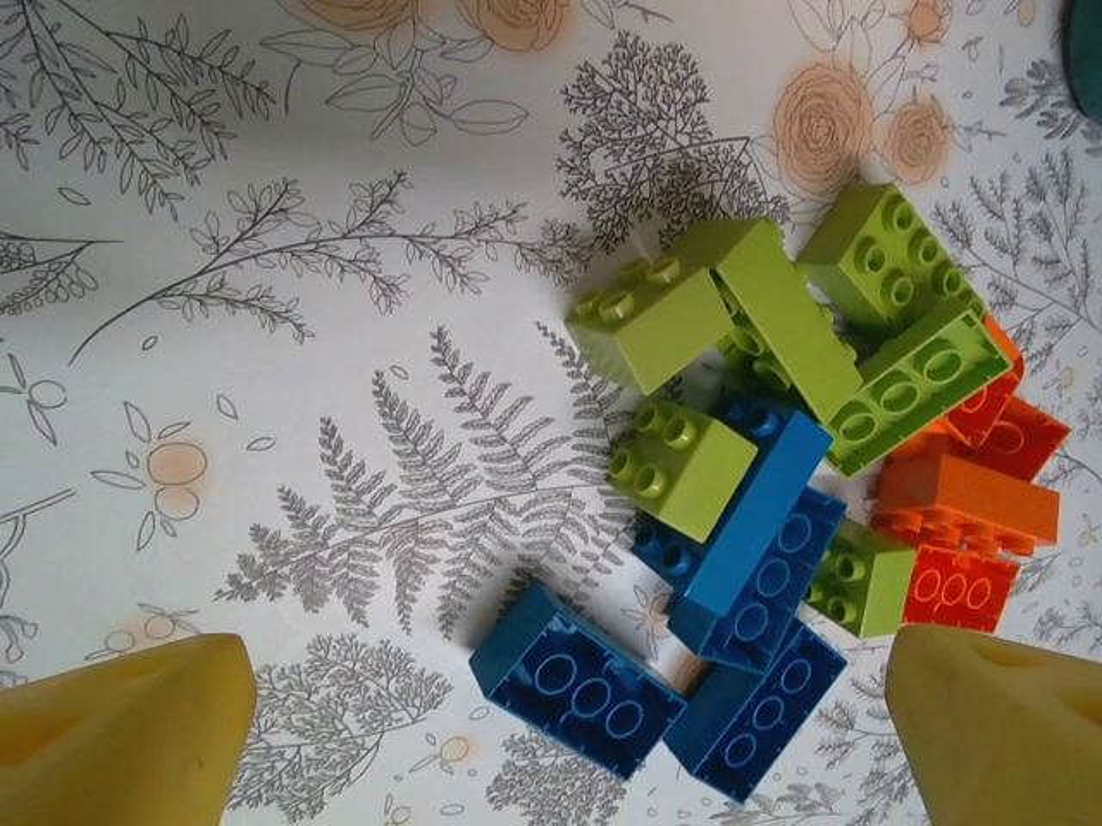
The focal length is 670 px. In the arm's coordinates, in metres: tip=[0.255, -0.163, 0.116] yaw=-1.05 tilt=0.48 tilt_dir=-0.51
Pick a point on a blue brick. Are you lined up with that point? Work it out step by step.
Blue brick: pixel (544, 666)
Spot straight below the gripper: (414, 469)
Offset right in the picture ≈ 0.031 m
Offset up in the picture ≈ -0.060 m
Picture right, in the arm's axes = (cos(yaw), sin(yaw)) = (cos(-1.05), sin(-1.05)) = (0.498, -0.867)
Picture up, in the arm's axes = (-sin(yaw), cos(yaw)) = (0.867, 0.498)
Move = offset right × picture right + offset up × picture up = 0.031 × (0.498, -0.867) + (-0.060) × (0.867, 0.498) = (-0.037, -0.057) m
Goal = tip + move = (0.255, -0.163) + (-0.037, -0.057) = (0.218, -0.220) m
Length of the move = √((-0.037)² + (-0.057)²) = 0.068 m
Lined up (within 0.02 m)? 0.068 ≥ 0.02, so no
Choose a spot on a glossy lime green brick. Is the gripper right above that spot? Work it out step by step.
Glossy lime green brick: pixel (682, 463)
Spot straight below the gripper: (414, 469)
Offset right in the picture ≈ 0.067 m
Offset up in the picture ≈ 0.002 m
Picture right, in the arm's axes = (cos(yaw), sin(yaw)) = (cos(-1.05), sin(-1.05)) = (0.498, -0.867)
Picture up, in the arm's axes = (-sin(yaw), cos(yaw)) = (0.867, 0.498)
Move = offset right × picture right + offset up × picture up = 0.067 × (0.498, -0.867) + 0.002 × (0.867, 0.498) = (0.035, -0.057) m
Goal = tip + move = (0.255, -0.163) + (0.035, -0.057) = (0.290, -0.220) m
Length of the move = √(0.035² + (-0.057)²) = 0.067 m
Lined up (within 0.02 m)? 0.067 ≥ 0.02, so no
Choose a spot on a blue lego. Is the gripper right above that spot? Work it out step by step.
Blue lego: pixel (744, 715)
Spot straight below the gripper: (414, 469)
Offset right in the picture ≈ 0.104 m
Offset up in the picture ≈ -0.098 m
Picture right, in the arm's axes = (cos(yaw), sin(yaw)) = (cos(-1.05), sin(-1.05)) = (0.498, -0.867)
Picture up, in the arm's axes = (-sin(yaw), cos(yaw)) = (0.867, 0.498)
Move = offset right × picture right + offset up × picture up = 0.104 × (0.498, -0.867) + (-0.098) × (0.867, 0.498) = (-0.033, -0.139) m
Goal = tip + move = (0.255, -0.163) + (-0.033, -0.139) = (0.222, -0.302) m
Length of the move = √((-0.033)² + (-0.139)²) = 0.143 m
Lined up (within 0.02 m)? 0.143 ≥ 0.02, so no
